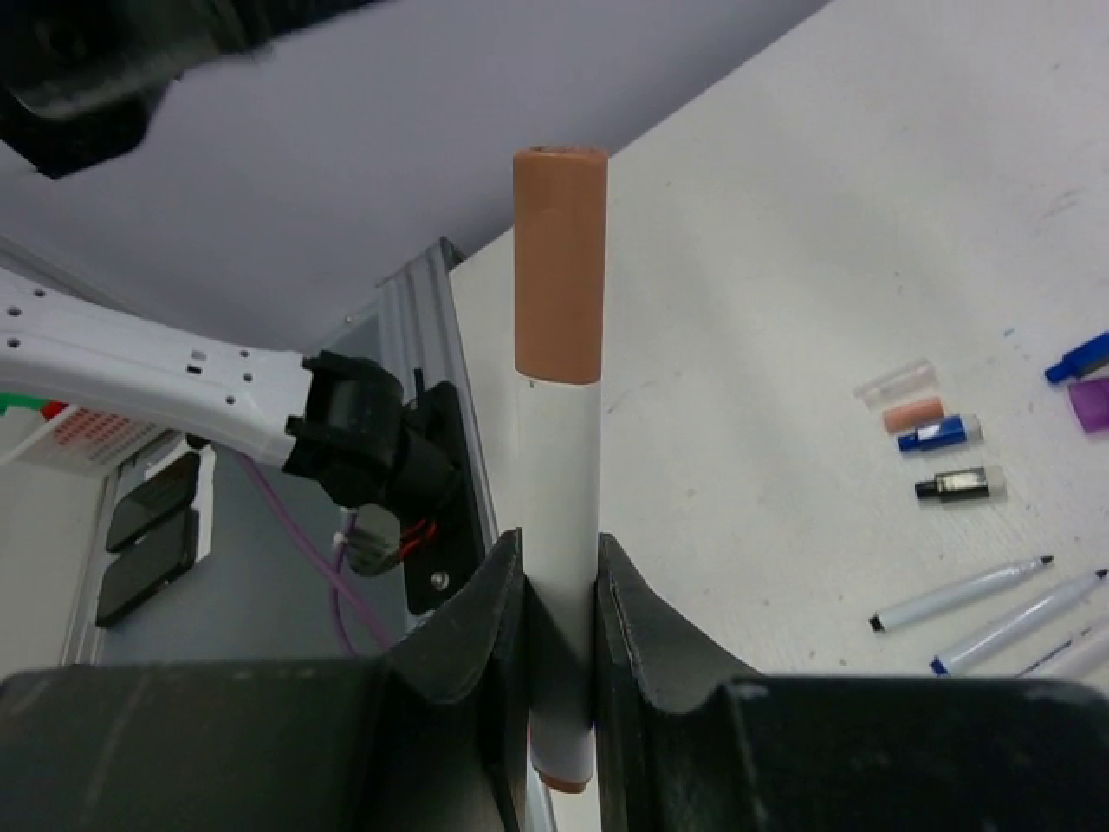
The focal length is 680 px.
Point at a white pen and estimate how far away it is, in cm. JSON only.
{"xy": [1002, 576], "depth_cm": 32.3}
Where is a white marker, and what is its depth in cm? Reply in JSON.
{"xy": [1083, 650], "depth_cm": 29.3}
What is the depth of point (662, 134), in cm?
60.9
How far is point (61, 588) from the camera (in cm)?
78.7
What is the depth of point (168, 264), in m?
0.659
